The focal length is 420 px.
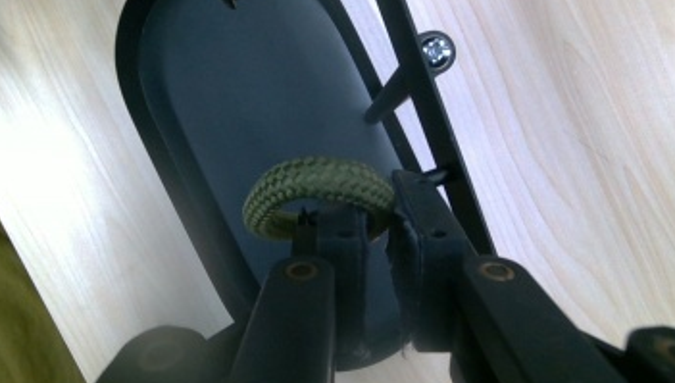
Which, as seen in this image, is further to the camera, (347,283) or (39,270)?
(39,270)

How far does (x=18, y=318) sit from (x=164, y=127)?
0.211 m

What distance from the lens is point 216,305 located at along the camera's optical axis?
30.6 centimetres

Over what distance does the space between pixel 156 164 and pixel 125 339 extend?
0.131 metres

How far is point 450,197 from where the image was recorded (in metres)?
0.094

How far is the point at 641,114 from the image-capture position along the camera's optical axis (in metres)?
0.297

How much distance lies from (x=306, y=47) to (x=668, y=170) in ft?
0.902

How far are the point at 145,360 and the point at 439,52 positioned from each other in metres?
0.104

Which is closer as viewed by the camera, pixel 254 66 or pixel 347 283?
pixel 347 283

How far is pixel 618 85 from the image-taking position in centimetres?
29.5

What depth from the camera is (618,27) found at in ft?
0.953

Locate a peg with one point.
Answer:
[429,178]

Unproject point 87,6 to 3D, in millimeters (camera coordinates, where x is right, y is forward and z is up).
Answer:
(-174, 284, 129)

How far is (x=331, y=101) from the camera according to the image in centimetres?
29.1

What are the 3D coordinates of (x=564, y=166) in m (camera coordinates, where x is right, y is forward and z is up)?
(0.164, 0.301, 0.018)

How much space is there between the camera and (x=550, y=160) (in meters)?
0.301

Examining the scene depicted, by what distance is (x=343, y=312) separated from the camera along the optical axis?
0.081m

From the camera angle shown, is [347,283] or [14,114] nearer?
[347,283]
